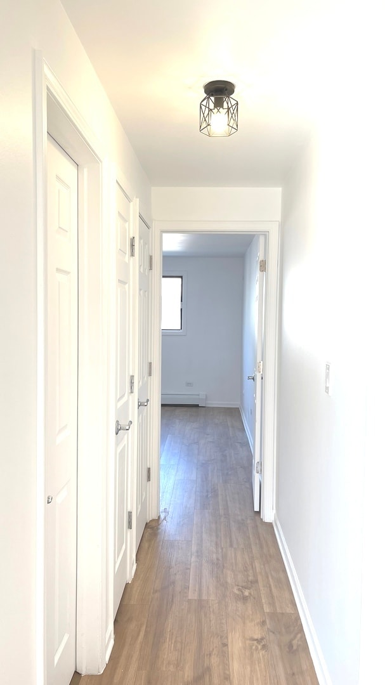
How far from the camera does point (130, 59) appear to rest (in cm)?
165

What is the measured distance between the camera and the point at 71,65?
1458 millimetres

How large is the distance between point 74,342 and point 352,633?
1.33 m

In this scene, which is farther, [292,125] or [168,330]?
[168,330]

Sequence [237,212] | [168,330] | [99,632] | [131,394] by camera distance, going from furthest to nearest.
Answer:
1. [168,330]
2. [237,212]
3. [131,394]
4. [99,632]

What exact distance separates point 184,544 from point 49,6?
2.82 meters

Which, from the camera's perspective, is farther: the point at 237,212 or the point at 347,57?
the point at 237,212

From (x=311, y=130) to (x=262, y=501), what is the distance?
240 centimetres

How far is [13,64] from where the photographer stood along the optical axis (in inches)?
39.9

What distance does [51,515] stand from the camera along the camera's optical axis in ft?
5.25

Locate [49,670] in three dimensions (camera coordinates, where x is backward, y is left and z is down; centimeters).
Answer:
(-159, 47, 108)

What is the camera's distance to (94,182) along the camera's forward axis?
1841mm

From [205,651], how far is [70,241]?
5.83 feet

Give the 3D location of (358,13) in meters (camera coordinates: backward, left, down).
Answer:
(-1.35, -0.46, -0.92)

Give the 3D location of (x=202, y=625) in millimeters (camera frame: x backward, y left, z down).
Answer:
(-2232, -47, 1308)

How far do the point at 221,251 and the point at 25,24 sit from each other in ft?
19.4

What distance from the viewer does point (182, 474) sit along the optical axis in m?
4.41

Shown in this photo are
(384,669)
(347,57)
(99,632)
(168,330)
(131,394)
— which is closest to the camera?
(384,669)

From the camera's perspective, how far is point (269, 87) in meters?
1.82

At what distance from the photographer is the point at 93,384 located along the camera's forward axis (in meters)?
1.89

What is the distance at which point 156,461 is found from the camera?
3.38m

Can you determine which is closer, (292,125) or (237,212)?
(292,125)

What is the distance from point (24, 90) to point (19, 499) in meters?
0.90
